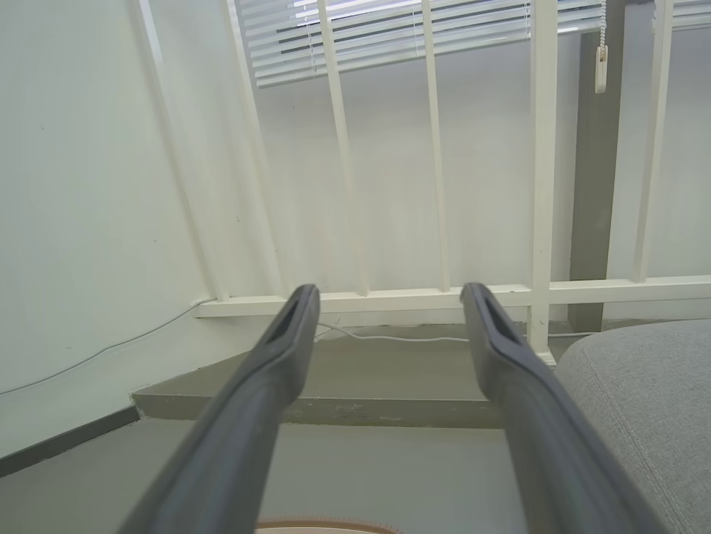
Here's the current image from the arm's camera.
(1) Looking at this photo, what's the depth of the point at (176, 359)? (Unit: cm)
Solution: 98.9 cm.
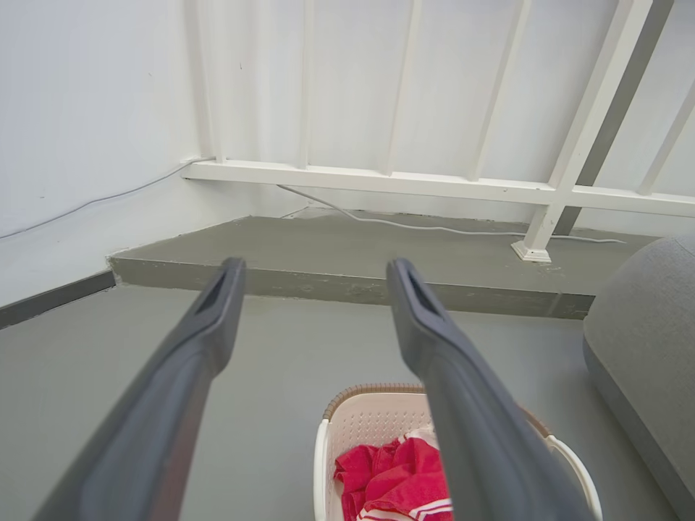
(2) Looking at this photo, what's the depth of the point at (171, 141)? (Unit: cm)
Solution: 70.1 cm.
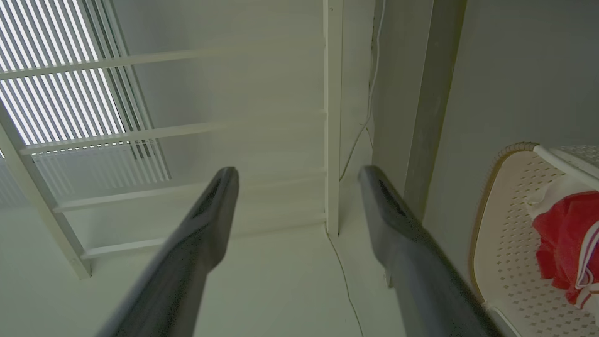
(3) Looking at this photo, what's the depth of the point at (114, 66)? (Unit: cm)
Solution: 69.7 cm.
